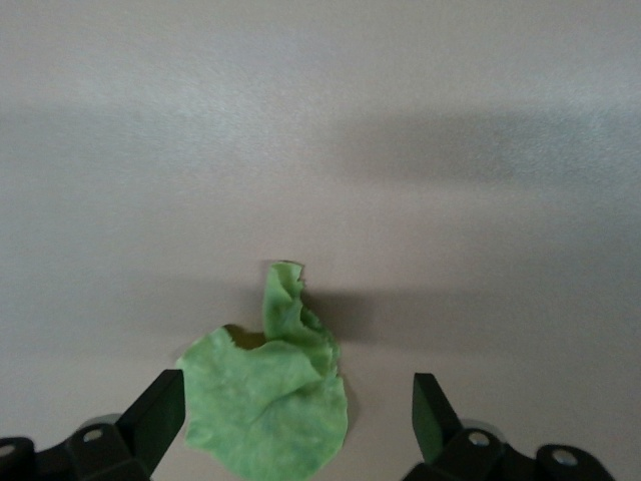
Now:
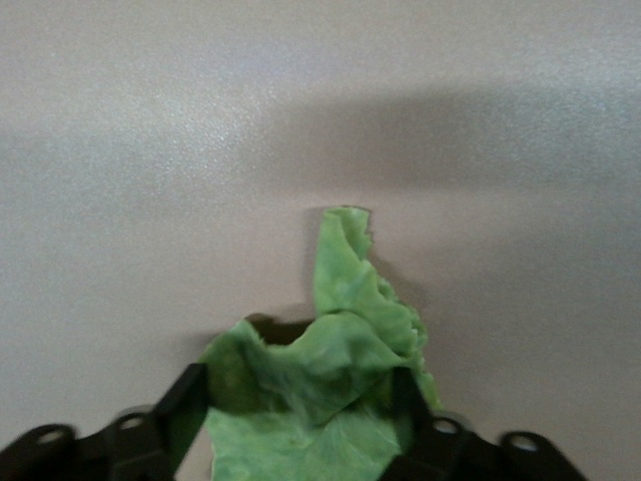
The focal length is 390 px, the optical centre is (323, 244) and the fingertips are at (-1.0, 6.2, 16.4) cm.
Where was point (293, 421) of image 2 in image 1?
[244, 402]
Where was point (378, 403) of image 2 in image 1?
[300, 395]
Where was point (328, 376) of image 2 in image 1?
[269, 380]
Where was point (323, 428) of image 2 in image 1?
[264, 410]
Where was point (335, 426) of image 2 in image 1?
[272, 410]
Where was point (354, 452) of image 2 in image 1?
[285, 429]
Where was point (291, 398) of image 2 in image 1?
[244, 388]
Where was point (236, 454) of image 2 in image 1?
[203, 420]
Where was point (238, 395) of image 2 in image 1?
[207, 380]
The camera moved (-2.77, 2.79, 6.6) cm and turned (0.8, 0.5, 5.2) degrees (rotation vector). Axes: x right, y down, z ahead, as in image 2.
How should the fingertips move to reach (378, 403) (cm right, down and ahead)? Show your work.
In image 1: (300, 395)
Lens distortion: small
With the camera's turn undone = (300, 395) rotated by (-0.8, -0.5, -5.2) degrees = (311, 403)
Shift in x = 311 − 378 = -67 px
Pixels from centre = 311 − 323 = -12 px
Depth = (focal length × move right − pixels from centre × move ahead) ÷ shift = (390 × (-2.77) − (-12) × 6.6) ÷ (-67) = (-1080.3 − (-79.2)) ÷ (-67) = -1001.1 ÷ (-67) = 14.9 cm
Right of the camera = (x − centre x) × depth ÷ focal length = (378 − 323) × 14.9 ÷ 390 = 2.1 cm
Down from the camera = (y − centre y) × depth ÷ focal length = (403 − 244) × 14.9 ÷ 390 = 6.1 cm
Offset = (right, down, depth) − fingertips = (2.1, 6.1, 14.9) − (-1.0, 6.2, 16.4) = (3.1, -0.1, -1.5) cm
Between the fingers? maybe
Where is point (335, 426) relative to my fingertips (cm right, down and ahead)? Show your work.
In image 1: (272, 410)
Lens distortion: small
With the camera's turn undone = (272, 410) rotated by (-0.8, -0.5, -5.2) degrees = (284, 421)
Shift in x = 284 − 335 = -51 px
Pixels from centre = 284 − 323 = -39 px
Depth = (focal length × move right − pixels from centre × move ahead) ÷ shift = (390 × (-2.77) − (-39) × 6.6) ÷ (-51) = (-1080.3 − (-257.4)) ÷ (-51) = -822.9 ÷ (-51) = 16.1 cm
Right of the camera = (x − centre x) × depth ÷ focal length = (335 − 323) × 16.1 ÷ 390 = 0.5 cm
Down from the camera = (y − centre y) × depth ÷ focal length = (426 − 244) × 16.1 ÷ 390 = 7.5 cm
Offset = (right, down, depth) − fingertips = (0.5, 7.5, 16.1) − (-1.0, 6.2, 16.4) = (1.5, 1.3, -0.3) cm
Between the fingers? maybe
